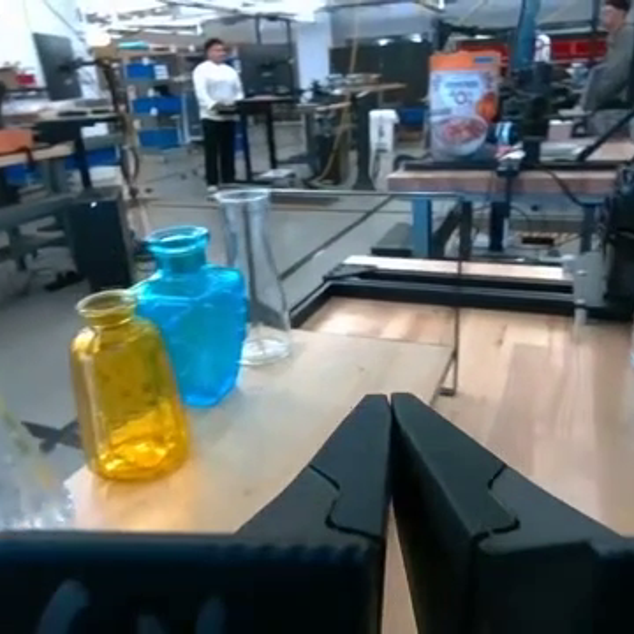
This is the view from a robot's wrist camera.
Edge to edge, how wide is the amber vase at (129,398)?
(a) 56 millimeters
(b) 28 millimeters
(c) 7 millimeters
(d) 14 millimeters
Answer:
a
